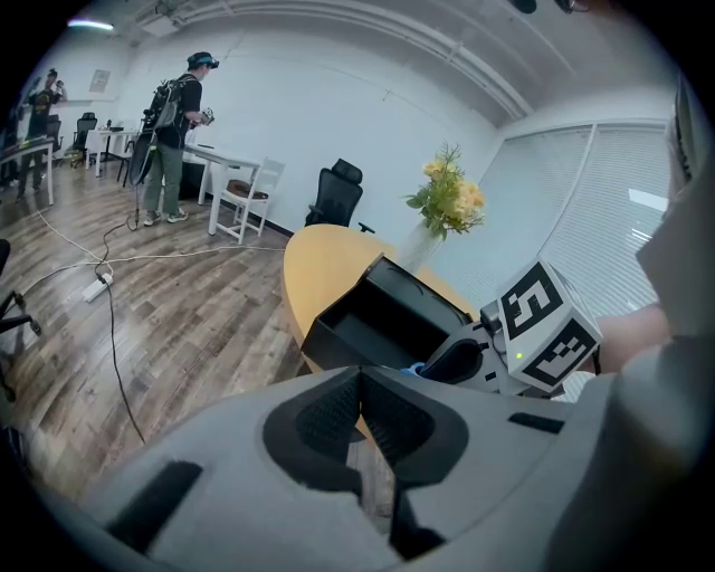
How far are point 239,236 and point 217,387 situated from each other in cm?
138.5

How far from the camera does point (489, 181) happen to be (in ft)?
4.341

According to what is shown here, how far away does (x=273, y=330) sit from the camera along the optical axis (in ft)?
3.188

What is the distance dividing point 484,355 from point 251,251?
1807 millimetres

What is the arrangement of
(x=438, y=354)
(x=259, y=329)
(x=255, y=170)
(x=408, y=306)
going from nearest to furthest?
(x=438, y=354)
(x=408, y=306)
(x=259, y=329)
(x=255, y=170)

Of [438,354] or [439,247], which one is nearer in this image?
[438,354]

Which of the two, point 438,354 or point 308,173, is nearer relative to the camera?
point 438,354

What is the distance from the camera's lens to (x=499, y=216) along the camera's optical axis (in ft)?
3.604

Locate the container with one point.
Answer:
(380,324)

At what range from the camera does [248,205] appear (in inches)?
50.64

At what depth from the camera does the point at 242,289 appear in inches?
42.43

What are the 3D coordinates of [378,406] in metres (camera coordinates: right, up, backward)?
(0.011, -0.069, -0.083)

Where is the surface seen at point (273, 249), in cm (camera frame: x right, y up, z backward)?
(-91.6, 37.9, -169.0)

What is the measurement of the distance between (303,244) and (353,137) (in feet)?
6.410

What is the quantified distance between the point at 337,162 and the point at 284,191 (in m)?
0.818

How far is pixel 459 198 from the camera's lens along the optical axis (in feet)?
0.882

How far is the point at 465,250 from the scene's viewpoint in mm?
1381

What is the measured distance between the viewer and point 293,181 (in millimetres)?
1803
